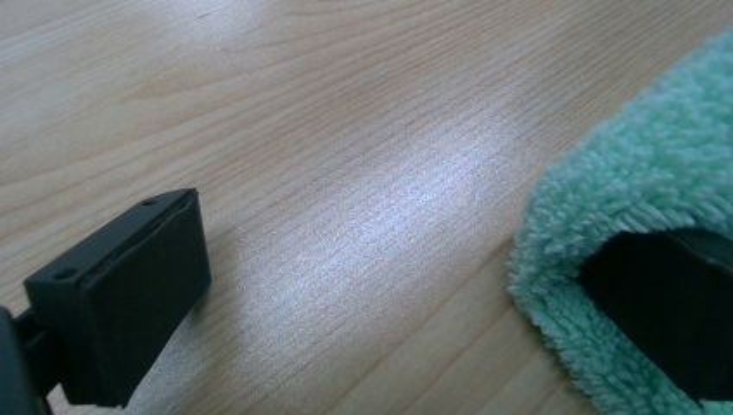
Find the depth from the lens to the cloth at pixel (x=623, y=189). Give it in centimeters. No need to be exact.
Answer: 6cm
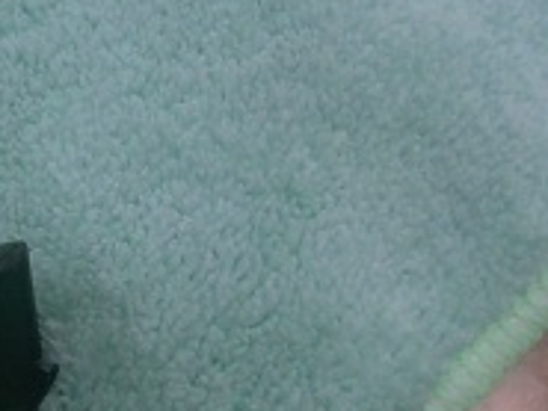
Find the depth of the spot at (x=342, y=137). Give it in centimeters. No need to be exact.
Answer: 10cm
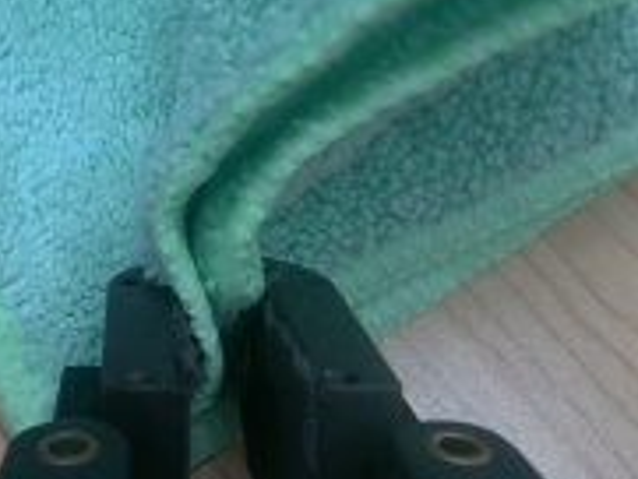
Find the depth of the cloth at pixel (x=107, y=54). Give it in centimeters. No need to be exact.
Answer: 11cm
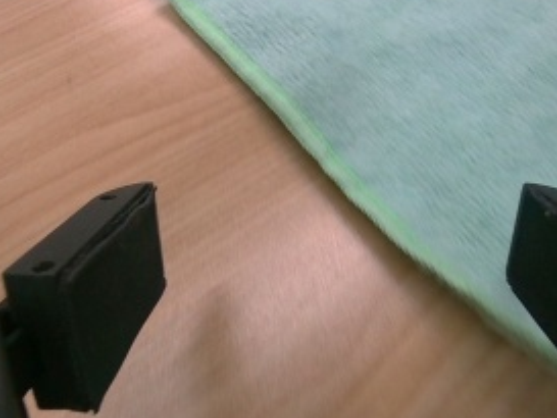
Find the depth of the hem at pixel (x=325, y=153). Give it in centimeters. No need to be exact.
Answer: 15cm
